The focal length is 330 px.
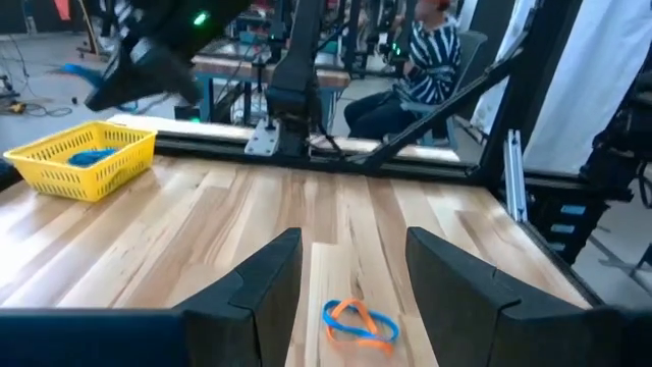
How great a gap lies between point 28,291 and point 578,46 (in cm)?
311.1

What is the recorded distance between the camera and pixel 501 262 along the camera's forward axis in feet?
1.362

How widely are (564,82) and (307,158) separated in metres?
2.677

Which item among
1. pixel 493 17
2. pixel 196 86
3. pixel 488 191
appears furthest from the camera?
pixel 493 17

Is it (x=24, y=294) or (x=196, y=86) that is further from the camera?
(x=24, y=294)

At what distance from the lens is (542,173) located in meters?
0.636

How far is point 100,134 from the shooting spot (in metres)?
0.532

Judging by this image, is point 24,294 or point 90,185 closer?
point 24,294

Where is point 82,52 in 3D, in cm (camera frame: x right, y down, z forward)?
(-381.7, -207.4, 506.1)

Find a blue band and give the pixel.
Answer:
[356, 321]

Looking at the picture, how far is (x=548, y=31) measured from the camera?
0.483 meters

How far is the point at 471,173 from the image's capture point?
0.599 m

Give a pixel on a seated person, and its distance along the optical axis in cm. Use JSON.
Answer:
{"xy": [423, 61], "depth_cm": 164.9}

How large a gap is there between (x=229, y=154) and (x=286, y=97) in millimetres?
147

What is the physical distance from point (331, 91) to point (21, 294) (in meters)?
1.330

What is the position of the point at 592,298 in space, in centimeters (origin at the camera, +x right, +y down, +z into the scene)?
(30.1, 12.7, 37.1)

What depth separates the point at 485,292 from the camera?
2.53 inches

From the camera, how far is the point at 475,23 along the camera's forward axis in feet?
11.819

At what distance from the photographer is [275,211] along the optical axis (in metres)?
0.460
